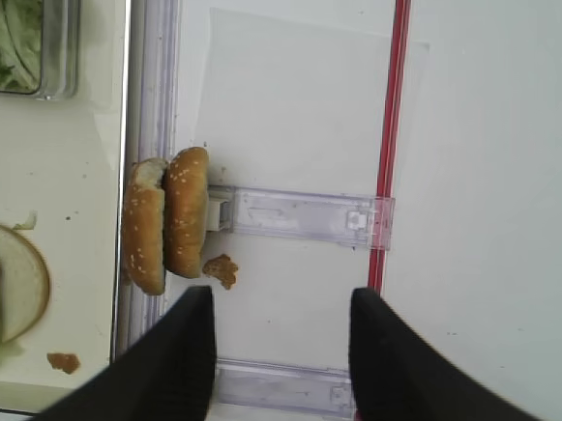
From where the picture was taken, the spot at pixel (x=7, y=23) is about 31.3 centimetres away.
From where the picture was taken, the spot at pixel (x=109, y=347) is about 36.6 centimetres away.
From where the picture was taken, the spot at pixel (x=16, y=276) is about 35.1 centimetres away.
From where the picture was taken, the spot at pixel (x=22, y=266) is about 35.1 centimetres away.
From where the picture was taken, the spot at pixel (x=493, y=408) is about 7.0 centimetres away.
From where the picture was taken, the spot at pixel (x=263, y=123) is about 34.0 centimetres away.
